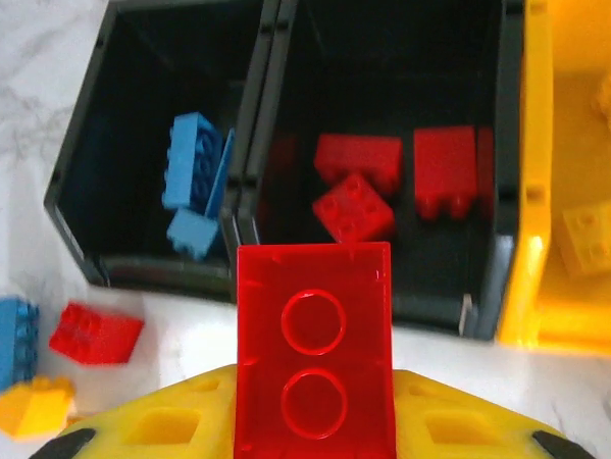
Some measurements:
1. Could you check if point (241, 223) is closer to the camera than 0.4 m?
yes
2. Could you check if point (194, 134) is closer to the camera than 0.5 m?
yes
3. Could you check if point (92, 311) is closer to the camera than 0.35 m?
yes
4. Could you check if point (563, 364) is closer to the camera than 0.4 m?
yes
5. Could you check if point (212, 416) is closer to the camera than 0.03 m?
no
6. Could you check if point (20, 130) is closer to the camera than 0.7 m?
yes
